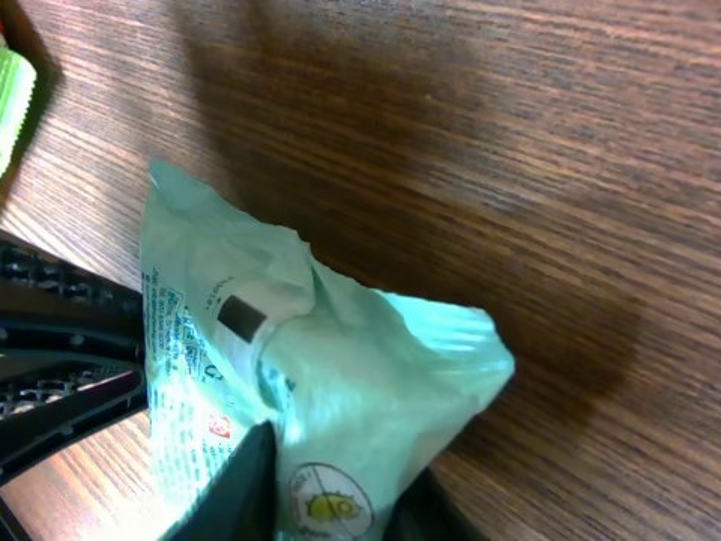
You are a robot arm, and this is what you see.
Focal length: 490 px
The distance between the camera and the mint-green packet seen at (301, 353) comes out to 7 cm.
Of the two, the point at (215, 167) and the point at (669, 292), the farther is the point at (215, 167).
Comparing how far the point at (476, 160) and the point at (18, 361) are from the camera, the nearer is the point at (476, 160).
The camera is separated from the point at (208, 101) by 11 cm.
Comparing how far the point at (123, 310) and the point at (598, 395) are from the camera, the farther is the point at (123, 310).
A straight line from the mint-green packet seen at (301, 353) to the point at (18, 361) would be 9 cm long.
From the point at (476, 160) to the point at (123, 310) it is 9 cm.
